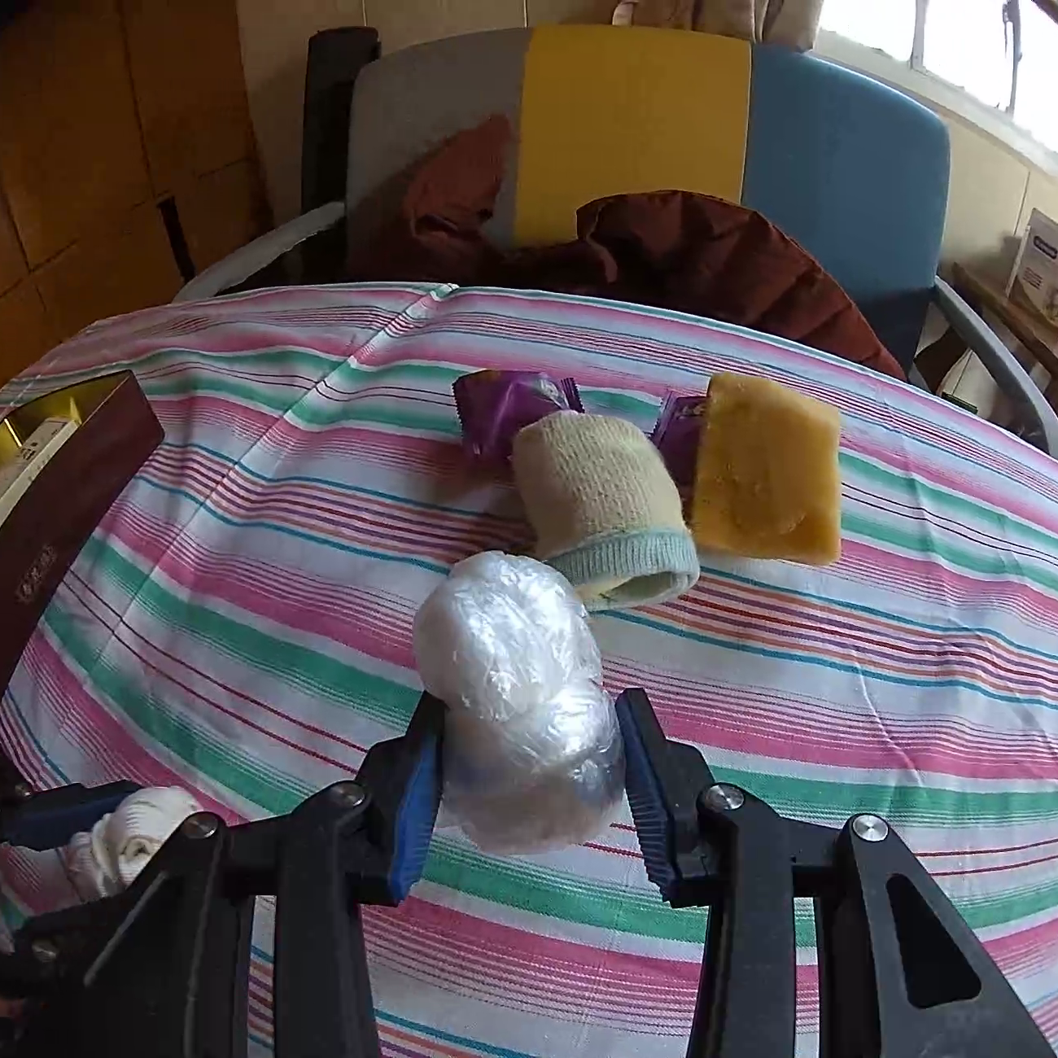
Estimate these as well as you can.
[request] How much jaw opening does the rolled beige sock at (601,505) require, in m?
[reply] about 0.051 m
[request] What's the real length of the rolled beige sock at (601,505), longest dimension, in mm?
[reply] about 73 mm
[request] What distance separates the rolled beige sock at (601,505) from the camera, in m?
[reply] about 0.155 m
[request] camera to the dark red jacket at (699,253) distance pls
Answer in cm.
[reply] about 40.6 cm
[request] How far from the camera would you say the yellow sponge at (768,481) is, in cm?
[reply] about 15.8 cm
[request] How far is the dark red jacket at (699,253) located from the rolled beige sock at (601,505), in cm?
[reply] about 41.2 cm
